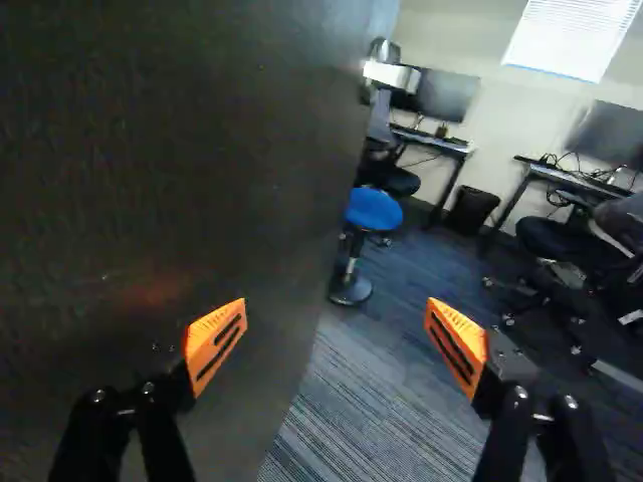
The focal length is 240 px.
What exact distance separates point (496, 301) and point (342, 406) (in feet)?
4.24

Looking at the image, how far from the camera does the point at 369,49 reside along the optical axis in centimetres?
30.8

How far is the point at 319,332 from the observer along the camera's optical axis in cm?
113.1

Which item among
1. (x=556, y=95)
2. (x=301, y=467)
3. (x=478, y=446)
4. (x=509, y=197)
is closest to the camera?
(x=301, y=467)

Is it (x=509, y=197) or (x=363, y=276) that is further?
(x=509, y=197)

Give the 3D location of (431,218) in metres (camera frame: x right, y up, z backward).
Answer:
(1.086, 0.340, -2.558)

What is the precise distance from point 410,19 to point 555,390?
3084mm

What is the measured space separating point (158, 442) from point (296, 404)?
0.92m

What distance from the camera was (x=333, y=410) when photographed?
2.854 feet

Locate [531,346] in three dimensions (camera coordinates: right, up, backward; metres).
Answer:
(1.117, -0.537, -1.301)

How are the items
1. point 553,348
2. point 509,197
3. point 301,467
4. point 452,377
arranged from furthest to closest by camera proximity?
point 509,197 > point 553,348 > point 452,377 > point 301,467

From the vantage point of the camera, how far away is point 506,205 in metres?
2.20

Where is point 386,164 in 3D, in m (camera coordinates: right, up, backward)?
(0.458, 0.702, -1.950)

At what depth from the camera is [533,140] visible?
202.6 centimetres

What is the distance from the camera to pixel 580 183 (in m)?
1.62

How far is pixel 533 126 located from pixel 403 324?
2.11 meters

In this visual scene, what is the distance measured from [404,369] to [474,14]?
2836 millimetres

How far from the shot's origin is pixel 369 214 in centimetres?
103.2

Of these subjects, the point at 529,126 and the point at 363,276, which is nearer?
the point at 363,276

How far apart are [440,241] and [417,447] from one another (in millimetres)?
1707

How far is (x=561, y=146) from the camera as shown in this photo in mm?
1940

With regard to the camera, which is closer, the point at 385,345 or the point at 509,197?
the point at 385,345

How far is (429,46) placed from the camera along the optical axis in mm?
2218
